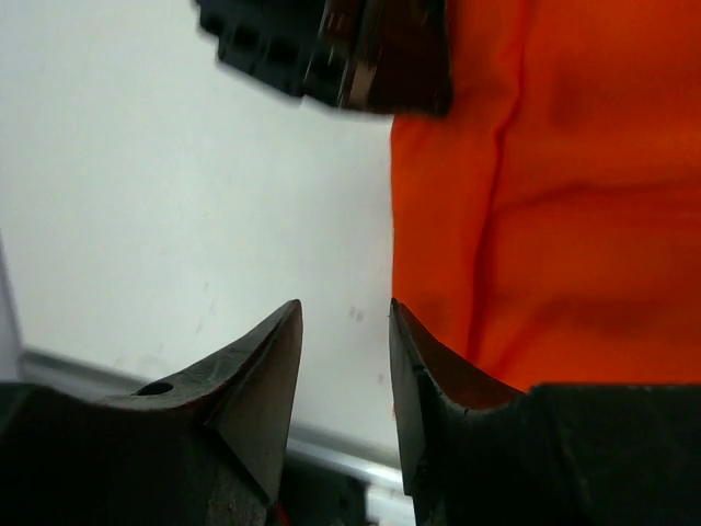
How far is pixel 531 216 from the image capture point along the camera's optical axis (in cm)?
19.4

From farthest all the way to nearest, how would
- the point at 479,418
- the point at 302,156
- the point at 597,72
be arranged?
the point at 302,156
the point at 597,72
the point at 479,418

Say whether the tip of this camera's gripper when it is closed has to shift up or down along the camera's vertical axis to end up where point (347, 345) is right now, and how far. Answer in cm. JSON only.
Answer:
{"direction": "down", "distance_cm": 3.3}

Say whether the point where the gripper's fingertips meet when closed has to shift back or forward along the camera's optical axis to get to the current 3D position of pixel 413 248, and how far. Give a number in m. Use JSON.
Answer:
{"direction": "forward", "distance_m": 0.065}

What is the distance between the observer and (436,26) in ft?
0.53

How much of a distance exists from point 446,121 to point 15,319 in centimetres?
48.0

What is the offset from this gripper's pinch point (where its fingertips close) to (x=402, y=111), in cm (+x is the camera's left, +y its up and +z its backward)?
(-2.1, 7.3, -0.8)

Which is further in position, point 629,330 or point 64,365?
point 64,365

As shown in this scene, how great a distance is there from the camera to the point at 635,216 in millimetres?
176

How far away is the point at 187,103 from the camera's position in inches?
10.88

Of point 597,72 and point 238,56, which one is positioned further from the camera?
point 597,72

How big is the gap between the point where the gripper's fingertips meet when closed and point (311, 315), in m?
0.12

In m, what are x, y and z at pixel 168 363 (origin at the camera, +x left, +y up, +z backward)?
(0.153, -0.082, -0.342)

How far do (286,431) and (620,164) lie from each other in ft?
0.53

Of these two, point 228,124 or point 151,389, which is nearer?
point 151,389

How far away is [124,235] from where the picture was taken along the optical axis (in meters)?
0.33

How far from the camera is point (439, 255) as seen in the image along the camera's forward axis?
0.21 meters

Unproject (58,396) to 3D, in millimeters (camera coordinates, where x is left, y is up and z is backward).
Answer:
(26, -12, -37)

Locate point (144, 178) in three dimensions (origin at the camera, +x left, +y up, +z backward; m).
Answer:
(0.156, 0.060, -0.309)

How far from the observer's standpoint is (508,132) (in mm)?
191

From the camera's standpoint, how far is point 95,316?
0.37 meters

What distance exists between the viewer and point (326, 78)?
123 mm

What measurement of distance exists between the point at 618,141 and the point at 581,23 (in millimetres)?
49

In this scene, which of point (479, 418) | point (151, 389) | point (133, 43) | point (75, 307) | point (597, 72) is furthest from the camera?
point (75, 307)

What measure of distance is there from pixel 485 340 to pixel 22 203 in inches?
16.48

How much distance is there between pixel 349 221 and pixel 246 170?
0.08 meters

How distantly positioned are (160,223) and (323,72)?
0.23 meters
